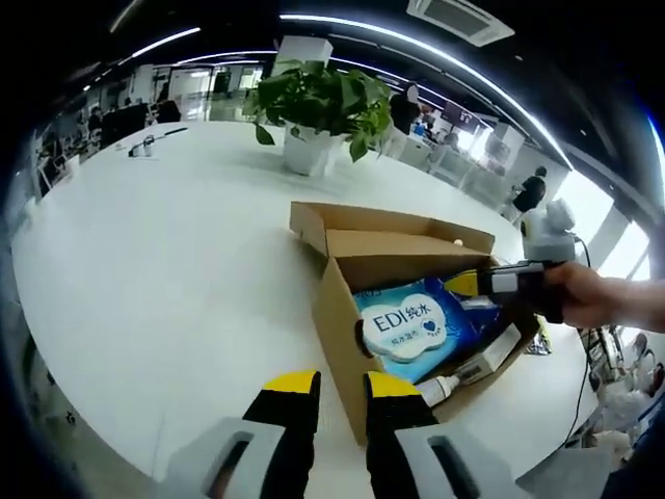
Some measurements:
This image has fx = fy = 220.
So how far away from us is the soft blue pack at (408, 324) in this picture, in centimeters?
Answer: roughly 22.0 centimeters
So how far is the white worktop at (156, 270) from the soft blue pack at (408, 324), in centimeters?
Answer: roughly 31.9 centimeters
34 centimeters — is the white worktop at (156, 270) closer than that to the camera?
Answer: yes
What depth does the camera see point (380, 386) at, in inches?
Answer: roughly 3.4 inches
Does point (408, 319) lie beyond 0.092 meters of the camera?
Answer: yes
